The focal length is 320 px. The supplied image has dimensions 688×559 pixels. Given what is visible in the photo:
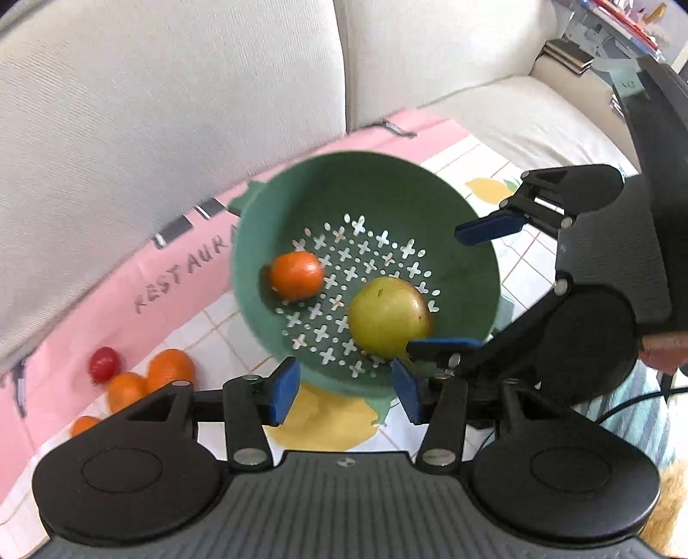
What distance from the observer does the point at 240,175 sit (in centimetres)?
34.3

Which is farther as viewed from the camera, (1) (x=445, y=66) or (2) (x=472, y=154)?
(1) (x=445, y=66)

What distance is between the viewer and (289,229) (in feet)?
0.920

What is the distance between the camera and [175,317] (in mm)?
258

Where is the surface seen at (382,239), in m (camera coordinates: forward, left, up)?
(0.316, -0.035, 0.047)

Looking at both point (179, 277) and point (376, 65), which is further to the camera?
point (376, 65)

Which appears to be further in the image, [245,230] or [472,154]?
[472,154]

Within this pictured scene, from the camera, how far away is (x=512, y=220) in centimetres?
17.7

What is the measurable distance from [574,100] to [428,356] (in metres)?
0.948

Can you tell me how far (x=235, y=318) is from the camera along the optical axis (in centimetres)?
26.7

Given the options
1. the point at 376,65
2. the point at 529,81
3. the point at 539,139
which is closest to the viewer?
the point at 376,65

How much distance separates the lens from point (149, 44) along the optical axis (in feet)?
0.602

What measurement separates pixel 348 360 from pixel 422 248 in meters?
0.128

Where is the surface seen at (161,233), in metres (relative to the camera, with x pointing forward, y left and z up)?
(0.301, 0.200, 0.058)

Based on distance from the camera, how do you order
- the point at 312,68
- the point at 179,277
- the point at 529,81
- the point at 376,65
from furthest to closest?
the point at 529,81
the point at 376,65
the point at 312,68
the point at 179,277

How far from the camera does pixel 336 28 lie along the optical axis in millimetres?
300

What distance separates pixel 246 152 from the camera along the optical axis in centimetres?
32.9

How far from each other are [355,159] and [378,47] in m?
0.243

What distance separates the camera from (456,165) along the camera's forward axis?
0.383 metres

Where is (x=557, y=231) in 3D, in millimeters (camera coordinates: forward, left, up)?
(141, -110, 29)

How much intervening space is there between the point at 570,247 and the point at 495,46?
2.225 ft

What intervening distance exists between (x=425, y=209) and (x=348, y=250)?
82mm

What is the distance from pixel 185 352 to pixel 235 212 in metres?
0.116
